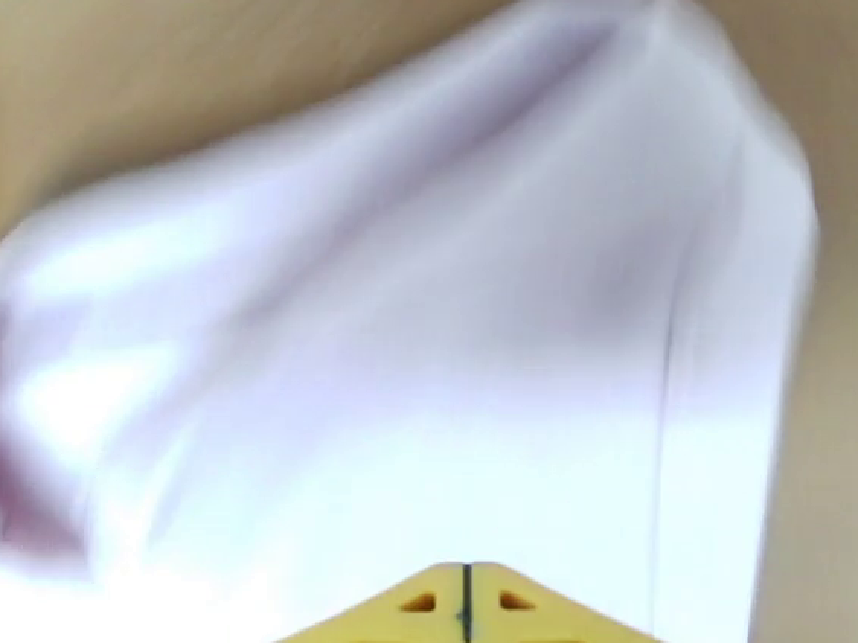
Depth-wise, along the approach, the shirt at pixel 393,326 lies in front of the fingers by 0.046 m.
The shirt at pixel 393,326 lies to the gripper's left.
